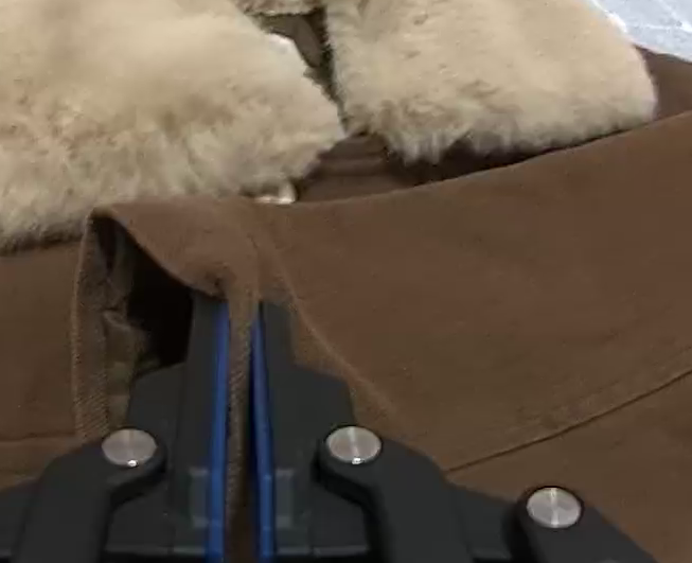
From where this photo was taken, how far away is pixel column 224, row 110? (Unit: m) A rough figure will do. Just the number.
0.16
From where this photo was taken, how far away is pixel column 371, row 353? (Unit: m) A rough figure will do. Just the number.
0.15
From where this photo was taken, how far away is pixel column 657, row 7? (Unit: m) A rough figure will do. Just the number.
0.34
From where this photo was taken, how far away is pixel column 503, row 89? (Unit: m) A rough figure will do. Just the number.
0.19
From where this photo was taken, how far away is pixel column 460, row 23? (Unit: m) A rough figure will do. Just the number.
0.20
From where this photo was taken, how far away is pixel column 579, row 440? (Unit: m) A rough figure will do. Just the number.
0.16
